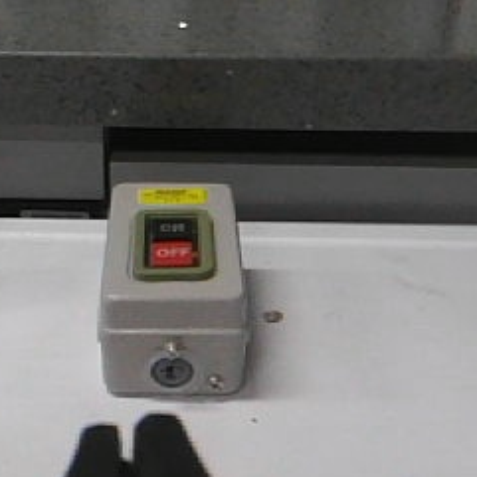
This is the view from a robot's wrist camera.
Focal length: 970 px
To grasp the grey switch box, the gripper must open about 0.06 metres.
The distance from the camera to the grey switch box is 0.37 metres.
